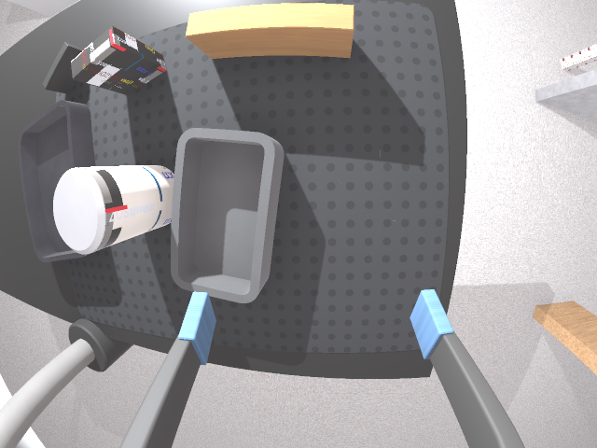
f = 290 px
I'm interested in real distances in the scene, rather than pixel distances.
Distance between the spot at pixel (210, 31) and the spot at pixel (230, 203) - 16cm
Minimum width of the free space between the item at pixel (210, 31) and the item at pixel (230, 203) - 8cm
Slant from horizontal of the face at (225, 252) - 0°
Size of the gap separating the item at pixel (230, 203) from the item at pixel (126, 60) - 9cm
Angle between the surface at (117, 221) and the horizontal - 90°
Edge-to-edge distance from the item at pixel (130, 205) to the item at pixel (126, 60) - 9cm
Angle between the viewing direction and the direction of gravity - 13°
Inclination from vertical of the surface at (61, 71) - 1°
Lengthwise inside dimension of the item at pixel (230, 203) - 13cm
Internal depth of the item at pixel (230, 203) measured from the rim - 3cm
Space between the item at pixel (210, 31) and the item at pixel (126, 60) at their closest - 5cm
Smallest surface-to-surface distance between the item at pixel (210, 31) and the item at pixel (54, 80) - 19cm
